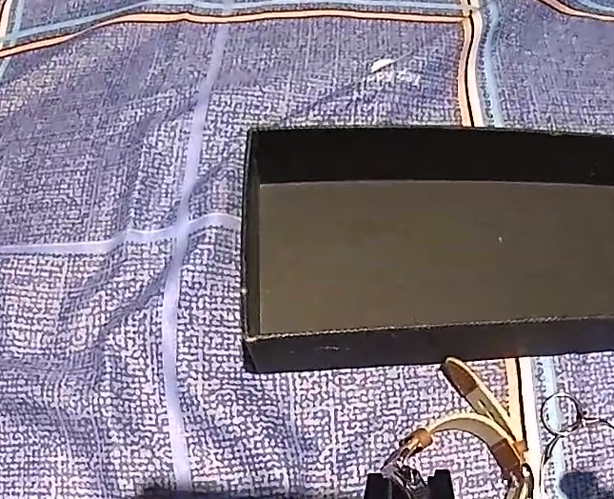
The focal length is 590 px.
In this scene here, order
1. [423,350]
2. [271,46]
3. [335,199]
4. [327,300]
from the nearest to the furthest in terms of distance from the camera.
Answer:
1. [423,350]
2. [327,300]
3. [335,199]
4. [271,46]

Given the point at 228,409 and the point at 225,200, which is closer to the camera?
the point at 228,409

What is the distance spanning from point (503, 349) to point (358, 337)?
67 millimetres

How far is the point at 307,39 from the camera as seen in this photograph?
1.075 feet

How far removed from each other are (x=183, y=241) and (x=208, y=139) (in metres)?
0.061

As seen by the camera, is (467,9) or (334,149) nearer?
(334,149)

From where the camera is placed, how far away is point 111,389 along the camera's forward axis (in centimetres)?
23.0

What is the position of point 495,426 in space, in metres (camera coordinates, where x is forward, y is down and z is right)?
(0.221, 0.072, 0.076)

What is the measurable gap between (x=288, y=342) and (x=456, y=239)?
0.104 meters

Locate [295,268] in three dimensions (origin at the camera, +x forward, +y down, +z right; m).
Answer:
(0.263, 0.008, -0.005)

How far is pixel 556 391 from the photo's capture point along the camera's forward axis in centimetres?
23.4

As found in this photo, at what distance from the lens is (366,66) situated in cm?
31.9

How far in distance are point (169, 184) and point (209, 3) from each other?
0.139 meters

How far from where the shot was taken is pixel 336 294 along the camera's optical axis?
10.07 inches

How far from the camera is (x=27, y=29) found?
1.127 ft

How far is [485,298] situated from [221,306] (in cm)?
11.7

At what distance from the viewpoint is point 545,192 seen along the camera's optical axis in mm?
280

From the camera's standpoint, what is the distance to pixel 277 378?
23.7 cm

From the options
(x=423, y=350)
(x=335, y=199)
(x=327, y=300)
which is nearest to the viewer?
(x=423, y=350)

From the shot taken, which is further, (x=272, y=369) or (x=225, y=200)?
(x=225, y=200)

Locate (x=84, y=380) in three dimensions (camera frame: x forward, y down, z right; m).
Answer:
(0.231, 0.052, -0.096)

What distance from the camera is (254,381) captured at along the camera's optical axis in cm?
23.6

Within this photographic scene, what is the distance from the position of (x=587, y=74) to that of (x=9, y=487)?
37.9 centimetres
